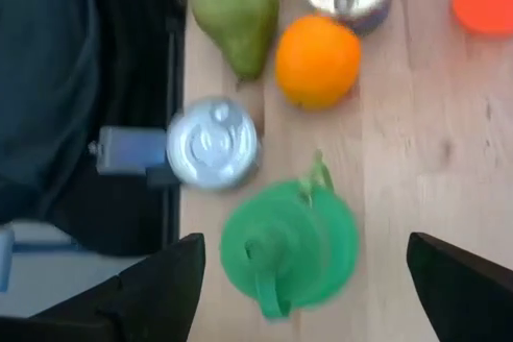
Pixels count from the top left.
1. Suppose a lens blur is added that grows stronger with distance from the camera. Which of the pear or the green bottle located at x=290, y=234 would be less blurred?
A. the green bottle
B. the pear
A. the green bottle
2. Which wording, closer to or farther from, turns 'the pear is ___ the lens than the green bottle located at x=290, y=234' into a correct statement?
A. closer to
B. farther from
B. farther from
